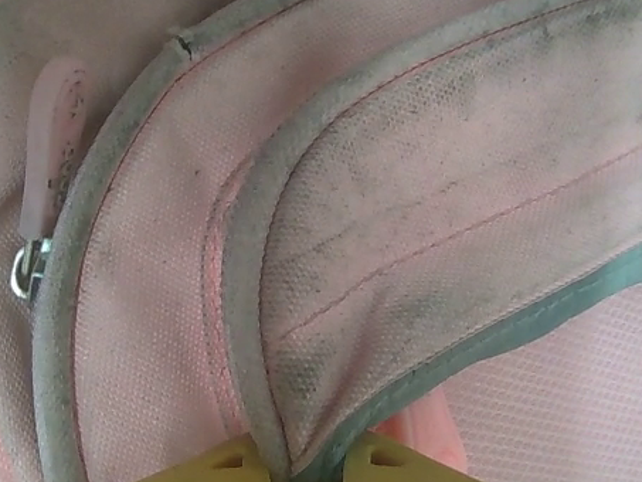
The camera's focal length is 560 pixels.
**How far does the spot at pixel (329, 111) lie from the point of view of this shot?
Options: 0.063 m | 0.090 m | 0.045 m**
0.090 m

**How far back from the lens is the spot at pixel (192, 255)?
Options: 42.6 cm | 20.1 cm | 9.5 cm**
9.5 cm

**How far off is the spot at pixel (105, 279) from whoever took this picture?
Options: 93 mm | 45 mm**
93 mm

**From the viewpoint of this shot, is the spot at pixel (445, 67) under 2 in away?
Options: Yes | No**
No

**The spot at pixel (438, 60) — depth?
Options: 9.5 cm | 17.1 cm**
9.5 cm

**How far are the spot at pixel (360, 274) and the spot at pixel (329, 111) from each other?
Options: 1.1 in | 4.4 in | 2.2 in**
1.1 in

